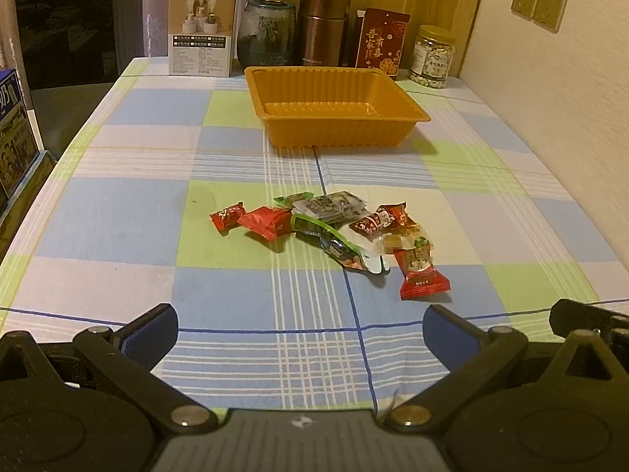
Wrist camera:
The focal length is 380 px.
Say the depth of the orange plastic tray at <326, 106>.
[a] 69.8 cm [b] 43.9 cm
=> a
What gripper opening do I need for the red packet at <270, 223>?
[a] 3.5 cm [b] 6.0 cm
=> a
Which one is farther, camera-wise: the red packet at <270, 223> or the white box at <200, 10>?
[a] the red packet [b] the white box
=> b
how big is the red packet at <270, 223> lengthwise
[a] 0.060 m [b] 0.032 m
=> a
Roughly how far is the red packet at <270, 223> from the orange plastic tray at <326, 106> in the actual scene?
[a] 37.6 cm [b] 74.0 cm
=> a
